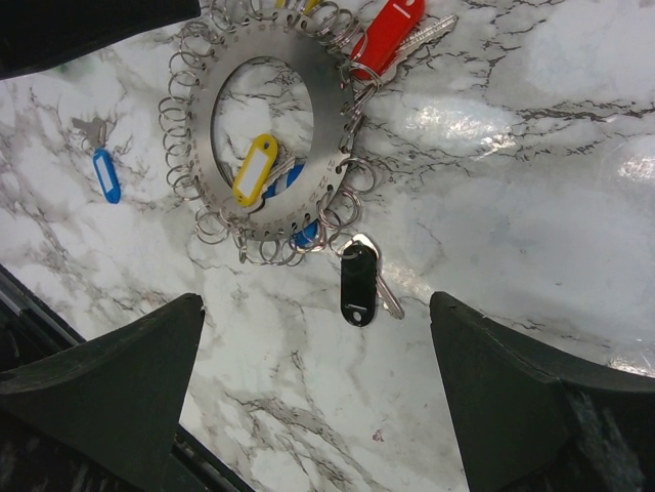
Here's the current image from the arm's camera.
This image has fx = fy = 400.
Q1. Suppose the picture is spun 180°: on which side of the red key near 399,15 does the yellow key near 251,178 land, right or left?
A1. right

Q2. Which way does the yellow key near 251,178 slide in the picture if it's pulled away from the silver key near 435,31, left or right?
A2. left

